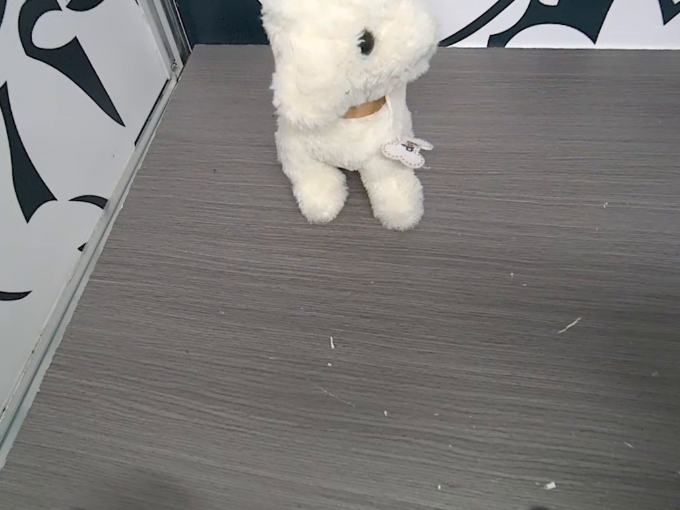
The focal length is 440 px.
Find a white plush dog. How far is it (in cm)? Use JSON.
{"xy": [348, 18], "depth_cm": 26.4}
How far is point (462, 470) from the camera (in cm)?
30.6
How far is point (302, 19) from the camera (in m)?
0.264
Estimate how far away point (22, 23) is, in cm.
41.3
